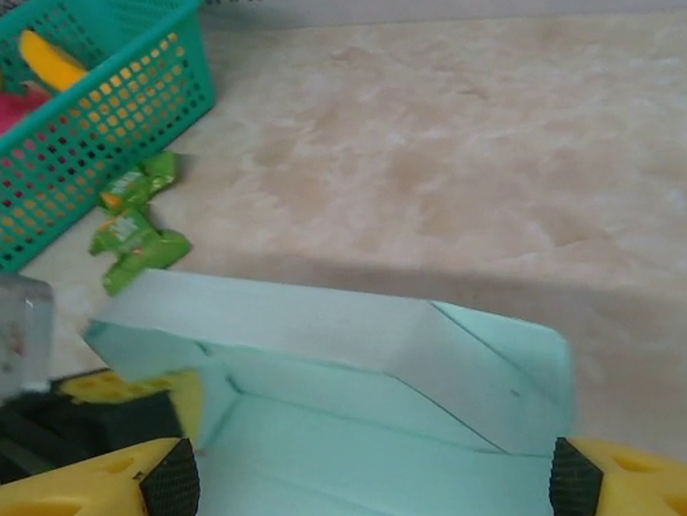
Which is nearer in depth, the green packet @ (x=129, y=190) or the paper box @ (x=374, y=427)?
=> The paper box is nearer the lens.
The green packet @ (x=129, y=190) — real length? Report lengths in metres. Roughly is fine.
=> 0.07 metres, roughly.
